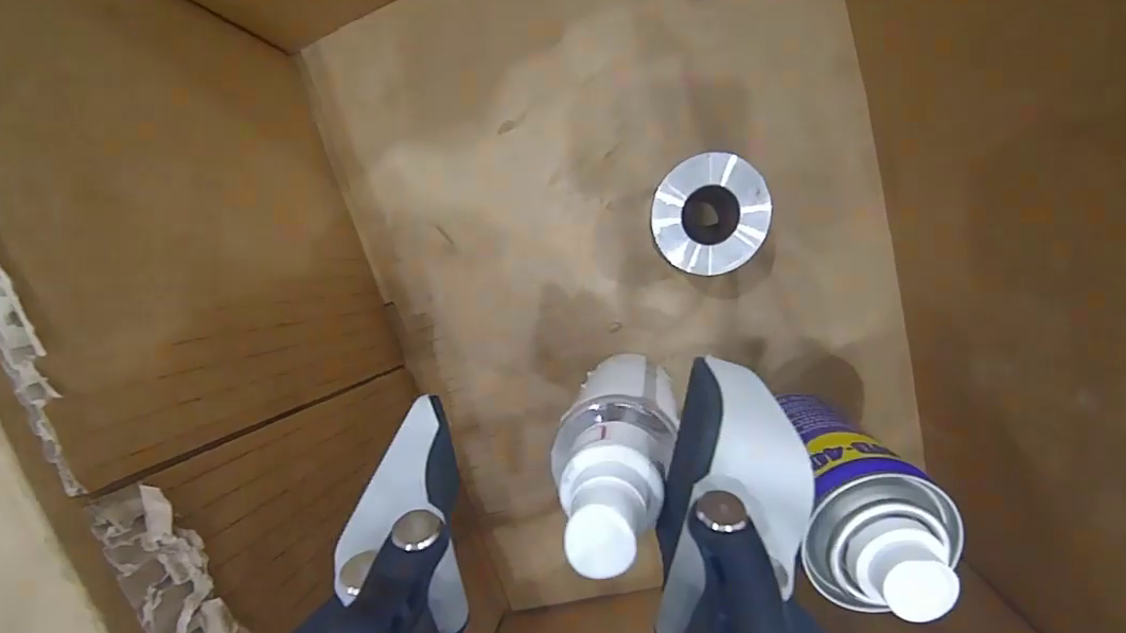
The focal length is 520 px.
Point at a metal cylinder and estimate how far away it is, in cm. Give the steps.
Pixel: (710, 211)
Endpoints: (711, 152), (711, 275)
Size in pixels = 275 - 152 = 123 px
Real size ≈ 4.0 cm
Depth = focal length * real size / size in pixels = 520 * 4.0 / 123 = 16.9 cm
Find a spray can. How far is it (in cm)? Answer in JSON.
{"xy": [885, 533], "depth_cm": 12.9}
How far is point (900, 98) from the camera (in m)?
0.164
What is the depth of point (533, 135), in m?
0.215
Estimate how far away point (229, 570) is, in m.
0.130
